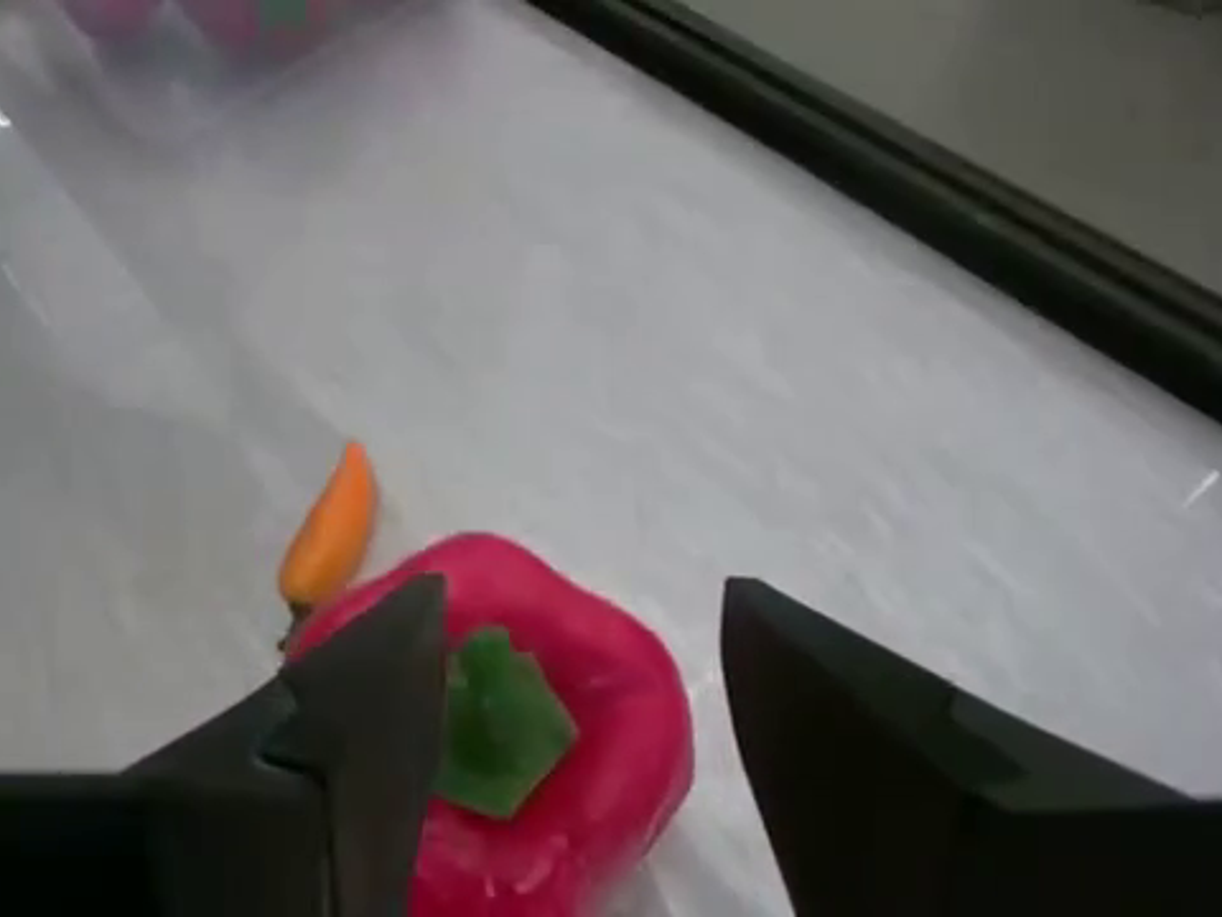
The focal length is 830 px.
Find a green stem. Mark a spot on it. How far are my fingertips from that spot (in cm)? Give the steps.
Where the fingertips would meet: pixel (592, 603), depth ≈ 10.9 cm
Green stem: pixel (507, 747), depth ≈ 13.1 cm
Forward = object depth − fingertip depth = 13.1 − 10.9 = 2.2 cm
Right of the fingertips ≈ -1.1 cm
Down from the fingertips ≈ 2.7 cm
Total distance = √(forward² + right² + down²) = √(2.2² + (-1.1)² + 2.7²) = 3.7 cm
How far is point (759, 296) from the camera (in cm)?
27.6
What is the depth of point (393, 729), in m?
0.074
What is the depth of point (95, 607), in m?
0.231
